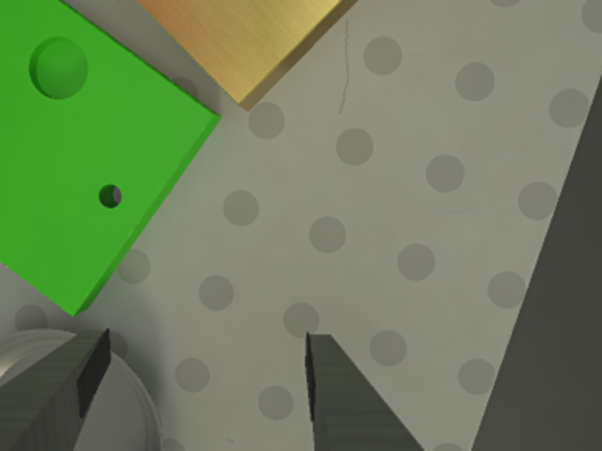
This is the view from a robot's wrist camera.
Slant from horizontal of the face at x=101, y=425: 0°
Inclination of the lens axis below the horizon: 83°
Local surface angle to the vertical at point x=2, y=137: 90°
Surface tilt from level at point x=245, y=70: 0°
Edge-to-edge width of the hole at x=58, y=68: 22mm
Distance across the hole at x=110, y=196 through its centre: 9mm
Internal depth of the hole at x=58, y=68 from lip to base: 5mm
